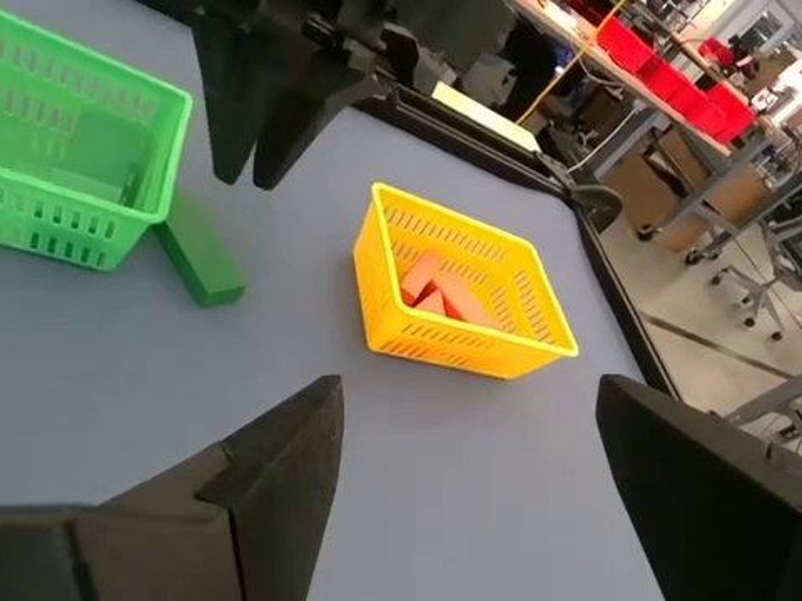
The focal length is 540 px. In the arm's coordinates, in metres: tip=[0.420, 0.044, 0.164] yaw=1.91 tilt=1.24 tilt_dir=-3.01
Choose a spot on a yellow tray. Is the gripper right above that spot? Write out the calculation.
Yellow tray: pixel (410, 226)
Spot straight below the gripper: below the image
Error right in the image ≈ 0.055 m
Error up in the image ≈ 0.254 m
Image right, in the arm's axes = (cos(yaw), sin(yaw)) = (cos(1.91), sin(1.91)) = (-0.333, 0.943)
Image up, in the arm's axes = (-sin(yaw), cos(yaw)) = (-0.943, -0.333)
Move = error right × image right + error up × image up = 0.055 × (-0.333, 0.943) + 0.254 × (-0.943, -0.333) = (-0.258, -0.033) m
Goal = tip + move = (0.420, 0.044) + (-0.258, -0.033) = (0.162, 0.011) m
Length of the move = √((-0.258)² + (-0.033)²) = 0.260 m
Lined up (within 0.02 m)? 0.260 ≥ 0.02, so no
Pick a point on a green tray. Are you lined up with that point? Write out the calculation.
Green tray: pixel (35, 132)
Spot straight below the gripper: below the image
Error right in the image ≈ -0.163 m
Error up in the image ≈ 0.201 m
Image right, in the arm's axes = (cos(yaw), sin(yaw)) = (cos(1.91), sin(1.91)) = (-0.333, 0.943)
Image up, in the arm's axes = (-sin(yaw), cos(yaw)) = (-0.943, -0.333)
Move = error right × image right + error up × image up = -0.163 × (-0.333, 0.943) + 0.201 × (-0.943, -0.333) = (-0.135, -0.221) m
Goal = tip + move = (0.420, 0.044) + (-0.135, -0.221) = (0.285, -0.177) m
Length of the move = √((-0.135)² + (-0.221)²) = 0.259 m
Lined up (within 0.02 m)? 0.259 ≥ 0.02, so no
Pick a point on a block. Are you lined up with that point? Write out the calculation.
Block: pixel (191, 242)
Spot straight below the gripper: below the image
Error right in the image ≈ -0.071 m
Error up in the image ≈ 0.171 m
Image right, in the arm's axes = (cos(yaw), sin(yaw)) = (cos(1.91), sin(1.91)) = (-0.333, 0.943)
Image up, in the arm's axes = (-sin(yaw), cos(yaw)) = (-0.943, -0.333)
Move = error right × image right + error up × image up = -0.071 × (-0.333, 0.943) + 0.171 × (-0.943, -0.333) = (-0.138, -0.124) m
Goal = tip + move = (0.420, 0.044) + (-0.138, -0.124) = (0.282, -0.080) m
Length of the move = √((-0.138)² + (-0.124)²) = 0.186 m
Lined up (within 0.02 m)? 0.186 ≥ 0.02, so no
